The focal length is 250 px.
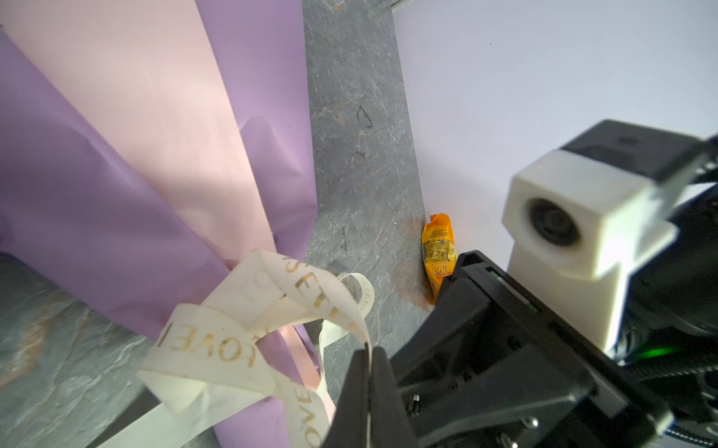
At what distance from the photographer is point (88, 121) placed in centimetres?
9.5

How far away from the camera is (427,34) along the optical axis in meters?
0.602

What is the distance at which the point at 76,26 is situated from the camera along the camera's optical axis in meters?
0.089

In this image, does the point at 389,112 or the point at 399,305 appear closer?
the point at 399,305

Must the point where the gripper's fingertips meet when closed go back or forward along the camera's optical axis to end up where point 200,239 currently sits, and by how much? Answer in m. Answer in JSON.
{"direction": "forward", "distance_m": 0.031}

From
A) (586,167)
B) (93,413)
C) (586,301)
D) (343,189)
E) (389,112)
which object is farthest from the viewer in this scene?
(389,112)

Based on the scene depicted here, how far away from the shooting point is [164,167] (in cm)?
11.3

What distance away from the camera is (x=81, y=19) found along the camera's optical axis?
90mm

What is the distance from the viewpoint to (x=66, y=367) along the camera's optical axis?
12.1 centimetres

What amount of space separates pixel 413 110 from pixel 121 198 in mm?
623

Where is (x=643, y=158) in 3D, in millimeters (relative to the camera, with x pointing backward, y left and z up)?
(-74, -82, 17)

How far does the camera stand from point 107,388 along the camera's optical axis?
5.19 inches

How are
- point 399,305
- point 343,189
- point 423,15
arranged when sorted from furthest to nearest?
point 423,15 → point 399,305 → point 343,189

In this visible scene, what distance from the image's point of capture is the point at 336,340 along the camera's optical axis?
0.947ft

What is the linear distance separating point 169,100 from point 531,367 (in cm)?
18.5

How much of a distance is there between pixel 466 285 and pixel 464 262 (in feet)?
0.084

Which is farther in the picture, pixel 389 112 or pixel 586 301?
pixel 389 112

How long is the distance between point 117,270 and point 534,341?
0.183 meters

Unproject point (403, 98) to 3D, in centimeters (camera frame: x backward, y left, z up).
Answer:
(-58.0, -9.1, 26.3)

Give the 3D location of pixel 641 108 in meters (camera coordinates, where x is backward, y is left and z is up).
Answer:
(-0.470, -0.519, 0.196)

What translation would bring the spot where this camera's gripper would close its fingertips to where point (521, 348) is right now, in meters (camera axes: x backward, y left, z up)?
(-0.018, -0.071, -0.002)

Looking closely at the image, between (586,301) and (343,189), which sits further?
(343,189)

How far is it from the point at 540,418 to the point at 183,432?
0.180 m

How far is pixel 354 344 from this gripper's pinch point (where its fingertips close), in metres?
0.243

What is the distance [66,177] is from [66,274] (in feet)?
0.136

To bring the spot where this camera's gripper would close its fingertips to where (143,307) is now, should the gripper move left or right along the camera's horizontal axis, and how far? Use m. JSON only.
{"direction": "left", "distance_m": 0.102}

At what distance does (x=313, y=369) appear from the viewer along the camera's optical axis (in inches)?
7.08
